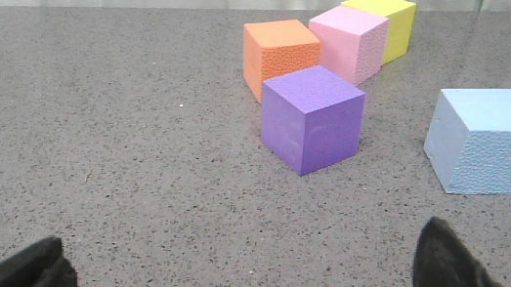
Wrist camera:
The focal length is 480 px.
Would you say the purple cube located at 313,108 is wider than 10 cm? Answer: no
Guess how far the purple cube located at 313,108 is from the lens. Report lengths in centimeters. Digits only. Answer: 35.5
